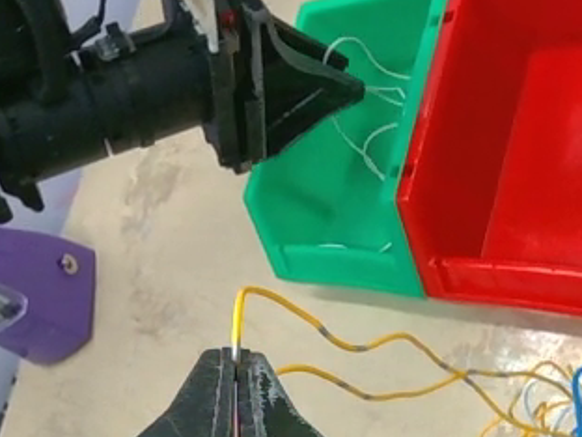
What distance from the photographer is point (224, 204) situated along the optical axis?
61.6 centimetres

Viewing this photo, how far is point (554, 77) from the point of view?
0.443 metres

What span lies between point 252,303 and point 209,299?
0.050 meters

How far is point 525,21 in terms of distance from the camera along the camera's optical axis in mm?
431

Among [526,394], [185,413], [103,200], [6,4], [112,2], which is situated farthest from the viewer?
[112,2]

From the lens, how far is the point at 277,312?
0.531 m

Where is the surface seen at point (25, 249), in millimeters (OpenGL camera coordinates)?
(-249, -29, -673)

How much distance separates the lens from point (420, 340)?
0.442 meters

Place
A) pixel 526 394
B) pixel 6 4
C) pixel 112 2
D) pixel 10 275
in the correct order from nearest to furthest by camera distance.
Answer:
pixel 6 4 → pixel 526 394 → pixel 10 275 → pixel 112 2

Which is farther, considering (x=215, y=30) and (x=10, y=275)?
(x=10, y=275)

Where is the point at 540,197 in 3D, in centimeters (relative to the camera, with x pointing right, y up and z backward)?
(13.8, 1.1, -42.0)

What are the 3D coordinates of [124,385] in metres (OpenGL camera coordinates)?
(-0.145, -0.145, -0.622)

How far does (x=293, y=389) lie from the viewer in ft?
1.620

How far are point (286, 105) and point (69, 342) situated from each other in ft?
1.263

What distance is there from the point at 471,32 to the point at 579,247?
0.129 m

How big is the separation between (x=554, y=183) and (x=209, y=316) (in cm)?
28.2

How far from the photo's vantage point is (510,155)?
0.443 metres

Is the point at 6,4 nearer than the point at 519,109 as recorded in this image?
Yes

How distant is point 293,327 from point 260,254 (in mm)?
75

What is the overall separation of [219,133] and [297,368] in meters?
0.190

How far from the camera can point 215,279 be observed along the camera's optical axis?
0.589 meters

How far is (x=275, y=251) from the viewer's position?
1.589ft
